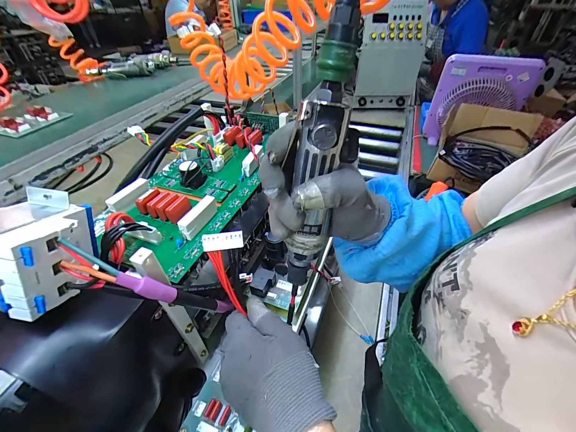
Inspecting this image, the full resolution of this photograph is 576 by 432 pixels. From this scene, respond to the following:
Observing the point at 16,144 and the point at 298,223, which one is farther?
the point at 16,144

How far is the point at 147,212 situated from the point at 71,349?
145mm

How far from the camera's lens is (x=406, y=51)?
1.337 metres

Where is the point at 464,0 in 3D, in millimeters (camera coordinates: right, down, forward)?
(873, -1063, 1320)

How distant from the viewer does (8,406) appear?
0.521 ft

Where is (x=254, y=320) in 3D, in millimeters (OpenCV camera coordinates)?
(-33, 101, 259)

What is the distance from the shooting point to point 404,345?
9.21 inches

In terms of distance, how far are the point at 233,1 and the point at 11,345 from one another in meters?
1.955

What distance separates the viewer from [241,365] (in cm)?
21.8

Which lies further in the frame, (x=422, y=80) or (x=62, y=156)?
(x=422, y=80)

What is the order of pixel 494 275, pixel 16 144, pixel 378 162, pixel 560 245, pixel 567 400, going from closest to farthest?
pixel 567 400
pixel 560 245
pixel 494 275
pixel 16 144
pixel 378 162

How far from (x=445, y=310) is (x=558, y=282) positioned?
0.075m

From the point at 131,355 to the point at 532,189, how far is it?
0.349 meters

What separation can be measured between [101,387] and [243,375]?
0.328 ft

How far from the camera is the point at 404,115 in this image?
1.481 meters

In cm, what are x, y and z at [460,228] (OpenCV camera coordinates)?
(20.0, 1.5, 31.0)

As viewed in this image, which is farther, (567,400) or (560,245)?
(560,245)

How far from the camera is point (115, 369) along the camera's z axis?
19.9cm

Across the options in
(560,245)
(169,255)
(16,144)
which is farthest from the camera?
(16,144)

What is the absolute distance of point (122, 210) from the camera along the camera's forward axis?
29.0 cm

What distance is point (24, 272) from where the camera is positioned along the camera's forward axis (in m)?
0.159

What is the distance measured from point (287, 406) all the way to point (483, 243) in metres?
0.204

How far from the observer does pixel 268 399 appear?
20.3cm
